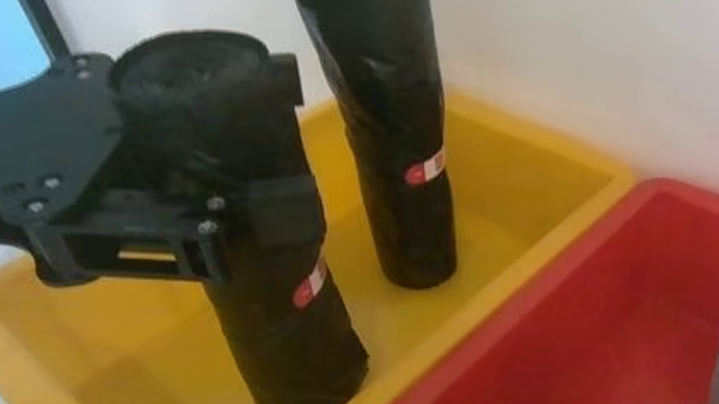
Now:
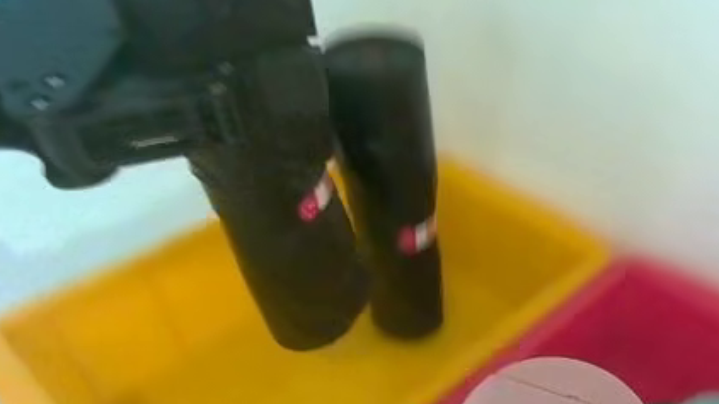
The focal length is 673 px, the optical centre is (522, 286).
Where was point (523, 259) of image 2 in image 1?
[541, 190]
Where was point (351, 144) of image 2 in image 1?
[347, 64]
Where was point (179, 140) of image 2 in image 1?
moved
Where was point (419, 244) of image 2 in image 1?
[429, 174]
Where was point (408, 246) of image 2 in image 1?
[416, 176]
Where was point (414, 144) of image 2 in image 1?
[417, 60]
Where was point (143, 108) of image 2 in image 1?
moved
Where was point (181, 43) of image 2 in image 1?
moved
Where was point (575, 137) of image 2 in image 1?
[591, 48]
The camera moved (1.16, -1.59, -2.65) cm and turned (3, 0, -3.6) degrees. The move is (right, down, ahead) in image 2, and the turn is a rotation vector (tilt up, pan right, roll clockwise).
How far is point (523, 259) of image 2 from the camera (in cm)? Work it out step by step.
Same point in image 1: (541, 190)
Lens distortion: small
Without the rotation = (541, 190) rotated by (-3, 0, 3.6) degrees = (546, 227)
Disparity in y = 227 - 259 = -32 px
Pixels from centre = 227 - 286 = -59 px
Depth = (focal length * move down - pixels from centre * move ahead) / disparity = (673 * (-1.59) - (-59) * (-2.65)) / (-32) = (-1070.07 - 156.35) / (-32) = -1226.42 / (-32) = 38.3 cm
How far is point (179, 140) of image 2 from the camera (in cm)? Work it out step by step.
Same point in image 1: it moved, so can't triangulate
Depth ~ 17.4 cm
